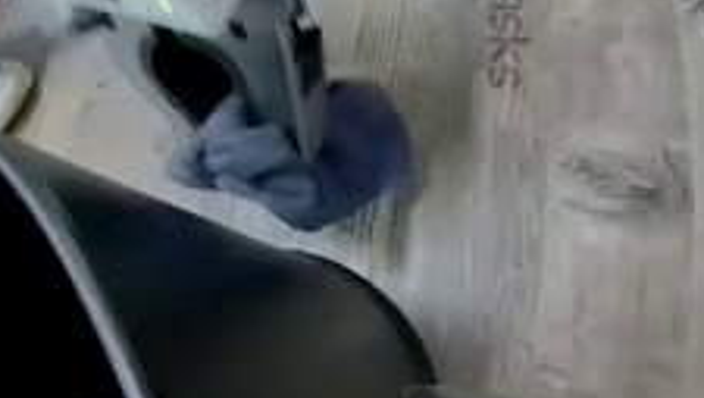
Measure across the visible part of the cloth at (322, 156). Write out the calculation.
Actual size: about 12.6 cm
Opposite edges: (169, 171), (412, 148)
Apparent size = sqrt((412 - 169)^2 + (171 - 148)^2) = 244 px
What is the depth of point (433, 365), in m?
0.270
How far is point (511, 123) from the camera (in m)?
0.304
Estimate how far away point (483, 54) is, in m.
0.325
